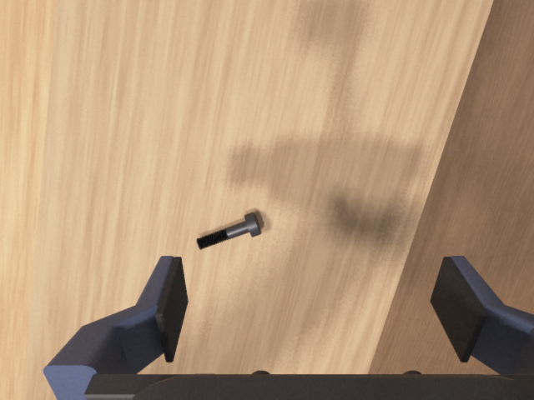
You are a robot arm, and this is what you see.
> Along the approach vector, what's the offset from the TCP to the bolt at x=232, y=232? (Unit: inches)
5.2 in
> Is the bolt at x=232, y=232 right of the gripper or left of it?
Left
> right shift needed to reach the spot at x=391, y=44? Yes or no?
Yes
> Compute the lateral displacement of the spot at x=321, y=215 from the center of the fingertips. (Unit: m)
0.029 m right
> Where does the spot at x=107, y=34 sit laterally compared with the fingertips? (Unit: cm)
12.8 cm left
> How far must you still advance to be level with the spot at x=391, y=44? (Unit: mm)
194 mm
